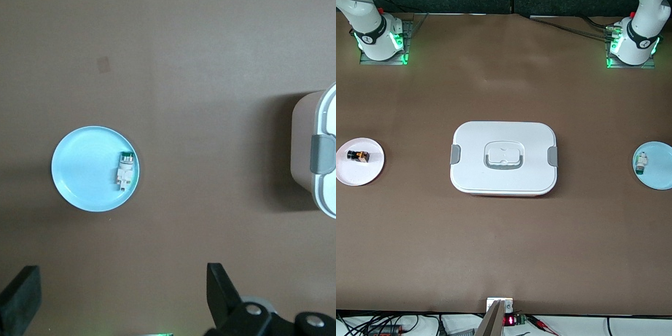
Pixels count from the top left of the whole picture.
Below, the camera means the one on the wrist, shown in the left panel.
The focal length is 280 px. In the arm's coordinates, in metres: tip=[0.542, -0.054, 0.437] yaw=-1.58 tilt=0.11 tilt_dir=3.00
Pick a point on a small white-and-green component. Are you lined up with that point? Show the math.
Small white-and-green component: pixel (125, 171)
Going straight down, the gripper lands at: (141, 153)
Offset right in the image ≈ -0.032 m
Offset up in the image ≈ -0.032 m
Image right, in the arm's axes = (cos(yaw), sin(yaw)) = (cos(-1.58), sin(-1.58)) = (-0.009, -1.000)
Image up, in the arm's axes = (-sin(yaw), cos(yaw)) = (1.000, -0.009)
Move = offset right · image right + offset up · image up = -0.032 · (-0.009, -1.000) + (-0.032) · (1.000, -0.009) = (-0.032, 0.032) m
Goal = tip + move = (0.542, -0.054) + (-0.032, 0.032) = (0.510, -0.022) m
Length of the move = √((-0.032)² + 0.032²) = 0.045 m
Lined up (within 0.02 m)? 0.045 ≥ 0.02, so no
